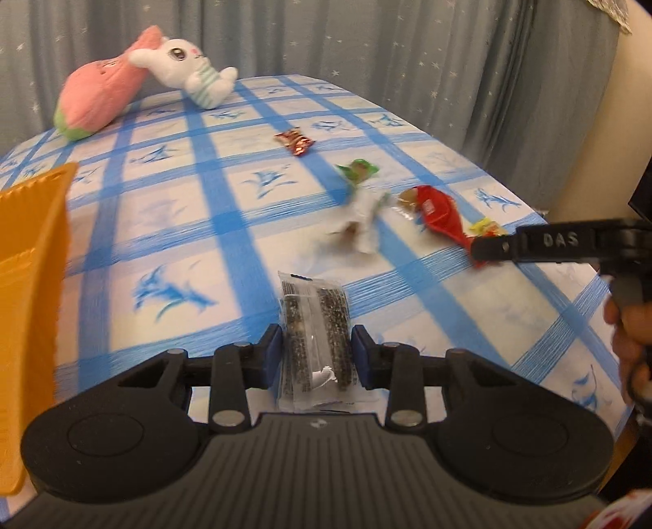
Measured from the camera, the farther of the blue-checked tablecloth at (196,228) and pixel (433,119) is pixel (433,119).
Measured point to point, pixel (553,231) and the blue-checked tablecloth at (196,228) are 26 centimetres apart.
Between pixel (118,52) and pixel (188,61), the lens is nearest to pixel (188,61).
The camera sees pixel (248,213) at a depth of 26 centimetres.
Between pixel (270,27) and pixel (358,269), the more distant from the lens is pixel (270,27).
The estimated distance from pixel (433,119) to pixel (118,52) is 108 centimetres.
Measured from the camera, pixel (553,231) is 13 centimetres away.
